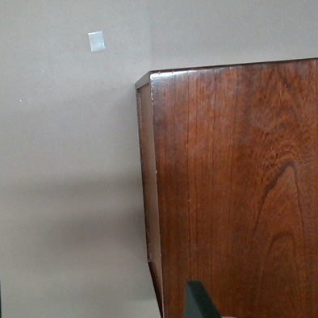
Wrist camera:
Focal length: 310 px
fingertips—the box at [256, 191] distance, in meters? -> Roughly 0.271 m
